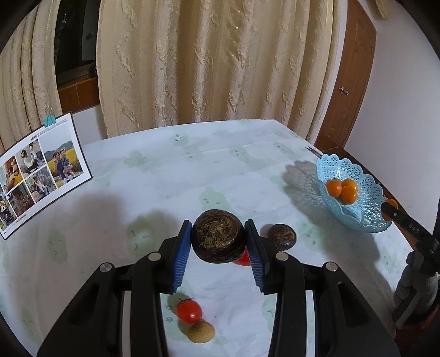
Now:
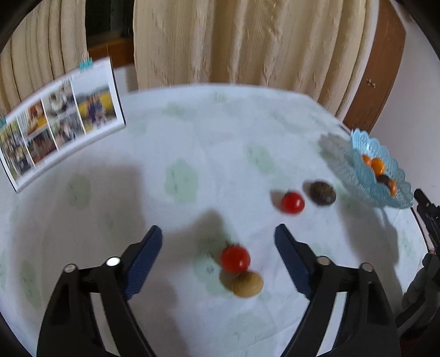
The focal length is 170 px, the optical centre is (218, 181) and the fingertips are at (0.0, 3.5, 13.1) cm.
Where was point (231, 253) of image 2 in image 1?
[184, 307]
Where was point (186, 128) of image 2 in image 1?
[146, 179]
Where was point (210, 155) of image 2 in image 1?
[168, 209]
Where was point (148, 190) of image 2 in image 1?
[113, 247]
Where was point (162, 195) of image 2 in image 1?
[125, 253]
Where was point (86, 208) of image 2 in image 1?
[65, 263]
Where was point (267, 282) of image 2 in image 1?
[222, 329]
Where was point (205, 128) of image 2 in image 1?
[164, 178]
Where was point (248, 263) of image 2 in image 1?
[200, 315]
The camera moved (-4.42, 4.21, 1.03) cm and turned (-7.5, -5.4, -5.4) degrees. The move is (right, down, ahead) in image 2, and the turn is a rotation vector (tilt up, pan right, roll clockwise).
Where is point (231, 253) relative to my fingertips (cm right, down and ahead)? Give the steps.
In image 1: (184, 307)
Lens distortion: too large to triangulate
Depth by eye: about 13.9 cm
Right of the camera: about 1.1 cm
Down from the camera: about 6.3 cm
Offset = (right, down, depth) - fingertips = (1.1, 6.3, 13.9) - (0.0, 3.5, 13.1) = (1.1, 2.8, 0.8) cm
Would closing now pinch that exact spot? no
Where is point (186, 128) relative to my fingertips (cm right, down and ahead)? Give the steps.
In image 1: (146, 179)
Lens distortion: too large to triangulate
Depth by eye: about 28.5 cm
Right of the camera: about -5.5 cm
Down from the camera: about -9.4 cm
Offset = (right, down, depth) - fingertips = (-5.5, -9.4, 28.5) - (0.0, 3.5, 13.1) = (-5.5, -12.9, 15.4) cm
Would closing now pinch that exact spot? no
